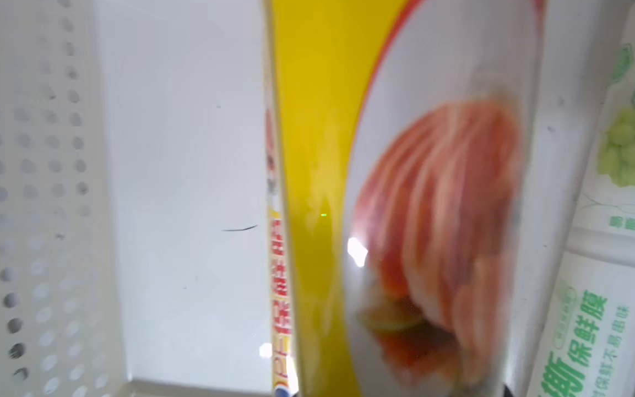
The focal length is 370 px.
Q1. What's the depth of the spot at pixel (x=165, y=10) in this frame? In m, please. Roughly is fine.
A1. I'd say 0.28 m.

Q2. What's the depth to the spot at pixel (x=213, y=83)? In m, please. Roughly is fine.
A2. Its depth is about 0.27 m.

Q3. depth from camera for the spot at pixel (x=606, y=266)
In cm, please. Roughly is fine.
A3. Looks like 16 cm.

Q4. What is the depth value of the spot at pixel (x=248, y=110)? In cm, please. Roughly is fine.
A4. That's 26 cm.

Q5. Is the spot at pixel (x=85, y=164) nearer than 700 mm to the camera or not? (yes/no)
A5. yes

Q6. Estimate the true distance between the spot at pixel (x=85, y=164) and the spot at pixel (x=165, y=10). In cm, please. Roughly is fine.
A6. I'd say 12 cm.

